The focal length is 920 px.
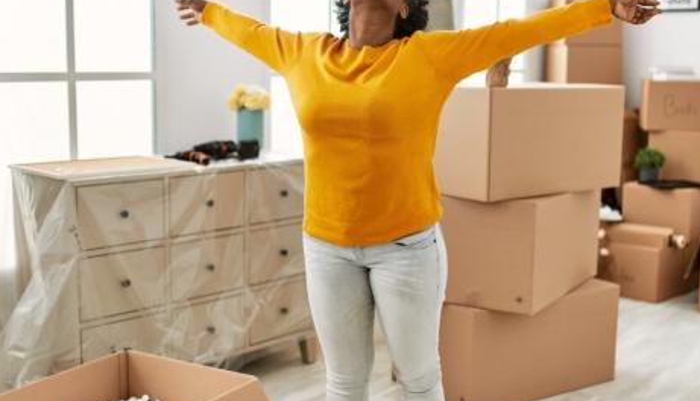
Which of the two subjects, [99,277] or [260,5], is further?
[260,5]

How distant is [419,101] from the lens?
185 cm

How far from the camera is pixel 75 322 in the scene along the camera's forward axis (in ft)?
9.05

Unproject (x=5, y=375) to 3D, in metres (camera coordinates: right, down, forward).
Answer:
(-1.02, 0.52, 2.74)

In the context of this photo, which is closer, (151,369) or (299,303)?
(151,369)

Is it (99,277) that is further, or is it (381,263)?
(99,277)

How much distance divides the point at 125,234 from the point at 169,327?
1.14 ft

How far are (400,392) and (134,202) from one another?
3.53 ft

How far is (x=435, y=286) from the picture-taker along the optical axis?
1.94 m

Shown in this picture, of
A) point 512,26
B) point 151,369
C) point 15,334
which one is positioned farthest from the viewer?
point 15,334

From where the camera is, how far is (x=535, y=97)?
2.79 m

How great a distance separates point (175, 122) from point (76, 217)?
754 mm

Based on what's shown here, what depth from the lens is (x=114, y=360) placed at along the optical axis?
91.7 inches

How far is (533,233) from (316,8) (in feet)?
5.22

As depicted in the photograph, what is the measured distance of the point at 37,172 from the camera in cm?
276

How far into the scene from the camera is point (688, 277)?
4593 mm

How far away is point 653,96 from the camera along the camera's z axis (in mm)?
4759

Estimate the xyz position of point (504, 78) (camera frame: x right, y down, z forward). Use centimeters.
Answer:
(46, -36, 273)

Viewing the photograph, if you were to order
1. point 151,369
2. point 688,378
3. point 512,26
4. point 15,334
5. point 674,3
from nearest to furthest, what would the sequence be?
1. point 512,26
2. point 151,369
3. point 15,334
4. point 688,378
5. point 674,3

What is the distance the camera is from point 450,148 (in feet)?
9.45

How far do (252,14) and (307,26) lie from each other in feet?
1.15

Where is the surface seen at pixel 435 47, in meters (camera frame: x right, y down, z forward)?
(0.17, -0.31, 1.86)

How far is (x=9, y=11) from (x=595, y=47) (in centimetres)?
327
